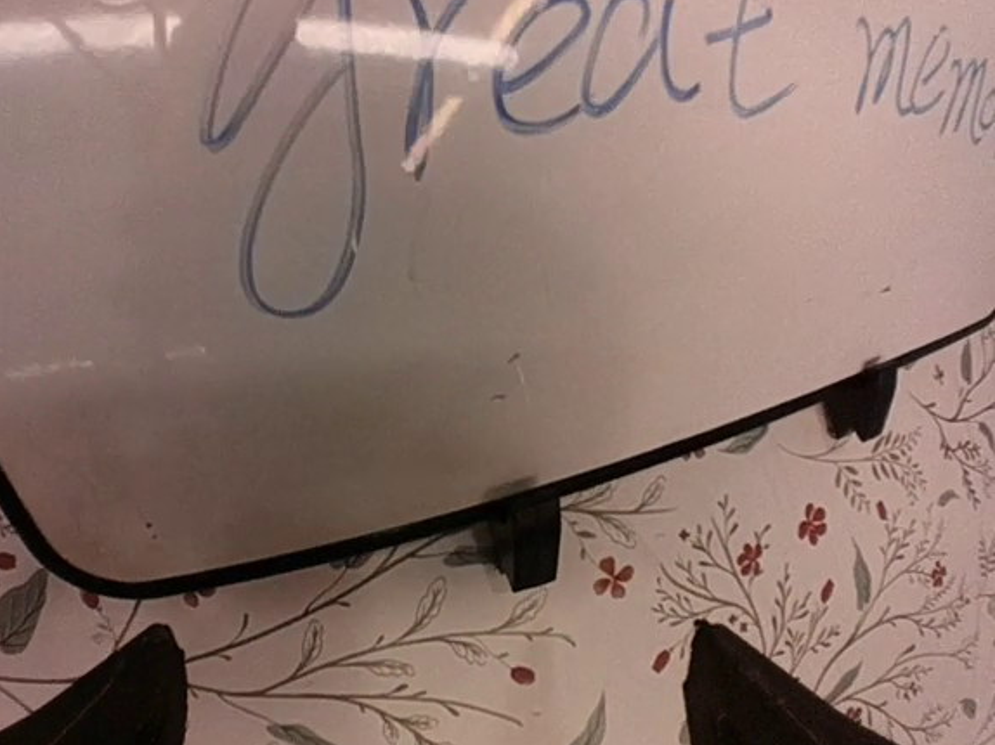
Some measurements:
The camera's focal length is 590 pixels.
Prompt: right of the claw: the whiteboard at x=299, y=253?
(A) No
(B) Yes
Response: (A)

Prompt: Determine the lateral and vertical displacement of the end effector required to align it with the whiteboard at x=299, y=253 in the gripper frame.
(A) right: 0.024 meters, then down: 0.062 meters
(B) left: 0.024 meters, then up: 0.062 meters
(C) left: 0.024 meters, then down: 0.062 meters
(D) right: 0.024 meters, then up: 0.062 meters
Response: (B)

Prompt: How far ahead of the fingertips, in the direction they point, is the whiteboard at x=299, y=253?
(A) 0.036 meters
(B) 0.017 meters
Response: (A)

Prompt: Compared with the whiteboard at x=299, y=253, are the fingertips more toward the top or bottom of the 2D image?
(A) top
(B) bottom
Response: (B)

